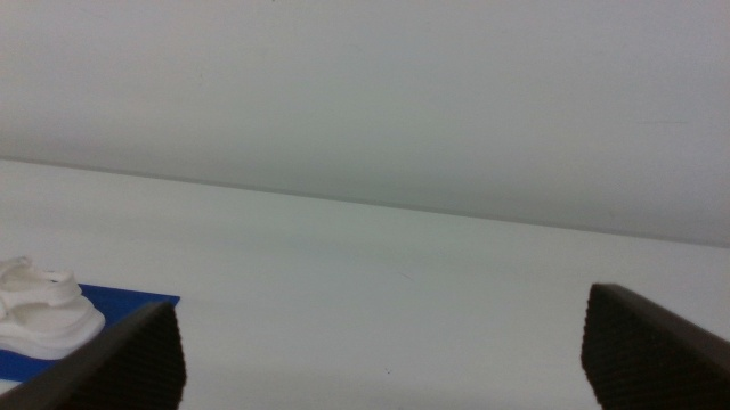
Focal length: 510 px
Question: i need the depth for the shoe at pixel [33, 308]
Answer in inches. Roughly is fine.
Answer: 14 in

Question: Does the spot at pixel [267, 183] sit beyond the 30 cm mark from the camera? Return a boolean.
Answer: true

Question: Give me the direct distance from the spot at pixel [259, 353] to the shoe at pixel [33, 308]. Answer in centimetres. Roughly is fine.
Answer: 15 cm

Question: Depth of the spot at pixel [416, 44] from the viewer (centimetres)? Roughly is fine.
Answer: 59 cm

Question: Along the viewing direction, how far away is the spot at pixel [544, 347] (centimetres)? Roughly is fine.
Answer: 42 cm

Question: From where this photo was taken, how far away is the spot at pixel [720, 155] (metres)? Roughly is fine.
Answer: 0.64 m

